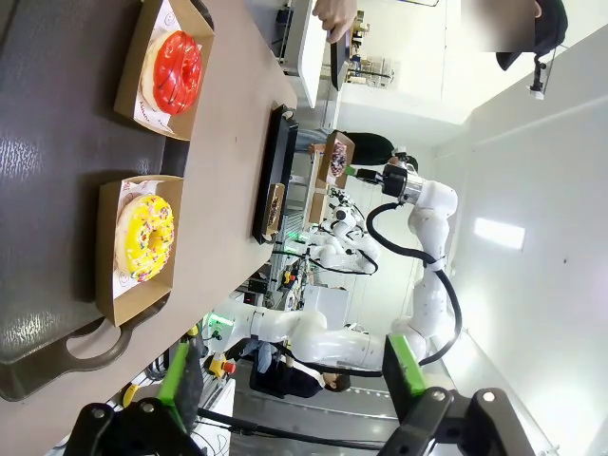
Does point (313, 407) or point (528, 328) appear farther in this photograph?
point (313, 407)

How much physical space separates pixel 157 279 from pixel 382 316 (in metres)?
3.957

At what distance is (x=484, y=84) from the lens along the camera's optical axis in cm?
335.9

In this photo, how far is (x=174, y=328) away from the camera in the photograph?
1.678 ft

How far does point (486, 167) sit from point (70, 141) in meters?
3.057

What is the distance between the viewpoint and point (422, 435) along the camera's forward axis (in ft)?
0.249

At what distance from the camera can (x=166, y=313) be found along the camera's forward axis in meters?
0.481

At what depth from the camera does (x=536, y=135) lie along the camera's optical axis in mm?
1908

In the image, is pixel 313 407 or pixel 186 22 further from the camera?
pixel 313 407

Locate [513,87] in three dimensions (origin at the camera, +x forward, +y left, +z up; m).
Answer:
(2.220, -1.673, 1.152)

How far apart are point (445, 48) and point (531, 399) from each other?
3912 mm

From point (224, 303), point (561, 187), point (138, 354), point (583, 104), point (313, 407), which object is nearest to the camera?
point (138, 354)

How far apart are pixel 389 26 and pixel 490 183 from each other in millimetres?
2552

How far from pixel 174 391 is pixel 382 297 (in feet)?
13.581

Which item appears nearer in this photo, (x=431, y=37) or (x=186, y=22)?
(x=186, y=22)

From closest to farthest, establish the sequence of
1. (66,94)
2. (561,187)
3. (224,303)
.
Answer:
(66,94) → (224,303) → (561,187)

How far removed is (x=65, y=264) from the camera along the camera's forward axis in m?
0.251

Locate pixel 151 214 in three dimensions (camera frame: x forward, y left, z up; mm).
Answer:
(334, 158, 19)

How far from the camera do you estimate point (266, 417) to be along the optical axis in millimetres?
3483

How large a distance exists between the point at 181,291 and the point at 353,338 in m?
0.641

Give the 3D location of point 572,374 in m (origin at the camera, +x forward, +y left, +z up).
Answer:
(1.235, -1.345, -0.713)

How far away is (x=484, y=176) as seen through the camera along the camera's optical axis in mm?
2708

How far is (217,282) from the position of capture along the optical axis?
69.5 centimetres
